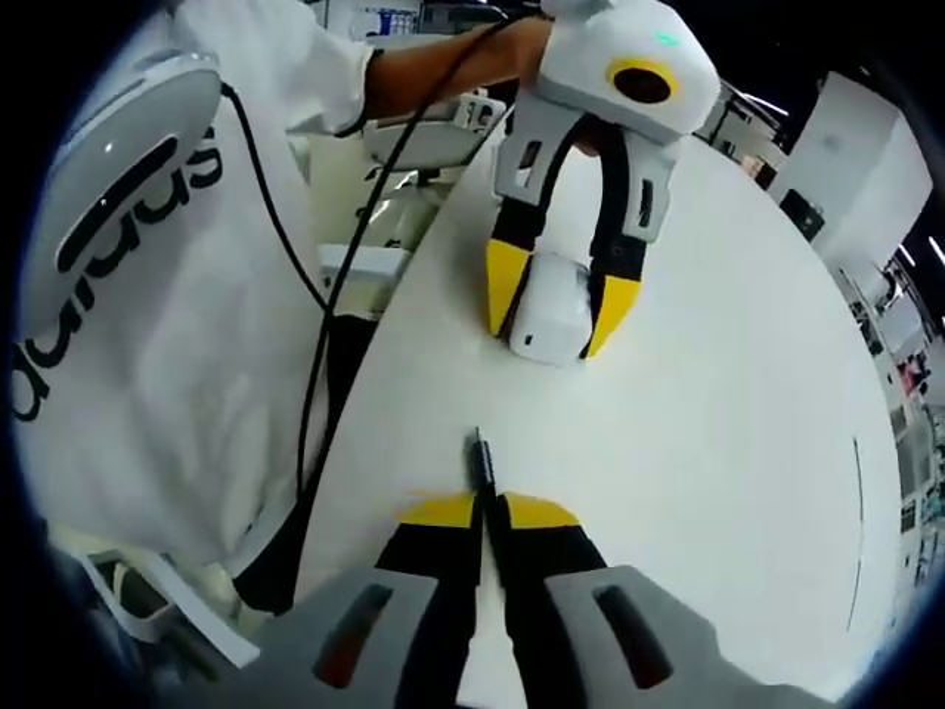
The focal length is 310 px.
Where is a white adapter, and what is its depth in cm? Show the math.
Position in the image: (547, 313)
Endpoints: (520, 299), (591, 322)
Size in the image = √((591 − 520)² + (322 − 299)²) = 75 px
True size ≈ 3.6 cm
Depth = focal length × true size ÷ size in the image = 310 × 3.6 ÷ 75 = 14.9 cm
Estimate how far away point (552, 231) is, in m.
0.235
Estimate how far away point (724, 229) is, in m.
0.355
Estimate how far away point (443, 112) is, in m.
1.113
